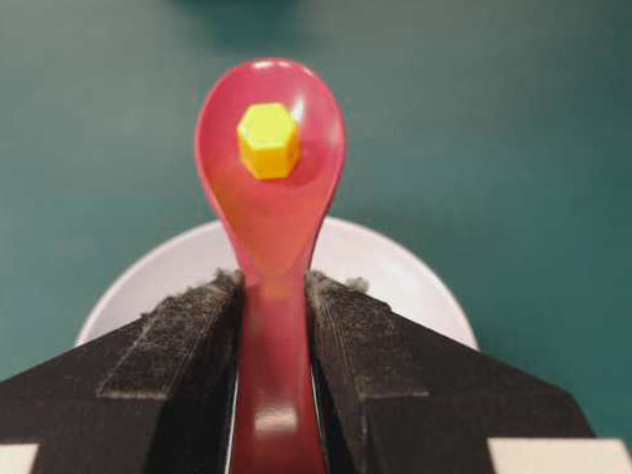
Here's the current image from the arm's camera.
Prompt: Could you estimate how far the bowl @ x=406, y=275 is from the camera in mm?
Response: ~352 millimeters

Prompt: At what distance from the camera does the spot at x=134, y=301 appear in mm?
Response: ~344 millimeters

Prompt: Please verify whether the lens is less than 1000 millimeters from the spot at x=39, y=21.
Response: Yep

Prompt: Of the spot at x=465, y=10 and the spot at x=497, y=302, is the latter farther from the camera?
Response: Nope

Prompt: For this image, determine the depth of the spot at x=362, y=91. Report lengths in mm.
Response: ~496 millimeters

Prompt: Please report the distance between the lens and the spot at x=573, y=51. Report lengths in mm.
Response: ~511 millimeters

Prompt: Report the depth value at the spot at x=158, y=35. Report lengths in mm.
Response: ~539 millimeters

